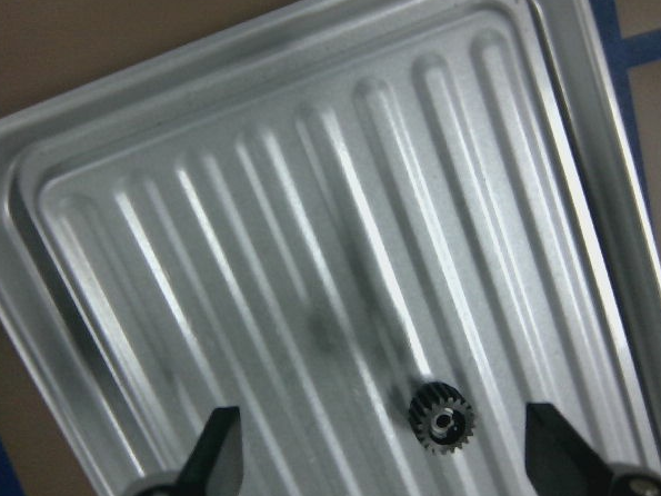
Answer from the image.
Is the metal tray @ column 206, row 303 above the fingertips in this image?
yes

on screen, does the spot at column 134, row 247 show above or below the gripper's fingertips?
above

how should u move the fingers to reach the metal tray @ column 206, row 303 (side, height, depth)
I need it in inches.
2.3 to the left, then 1.3 up, then 0.8 forward

